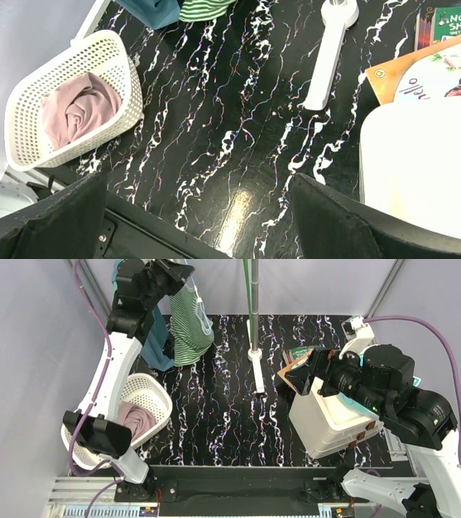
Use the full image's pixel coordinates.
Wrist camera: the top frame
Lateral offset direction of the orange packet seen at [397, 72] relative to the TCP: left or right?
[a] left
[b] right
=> b
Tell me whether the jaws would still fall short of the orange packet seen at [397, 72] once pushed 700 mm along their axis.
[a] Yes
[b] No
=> b
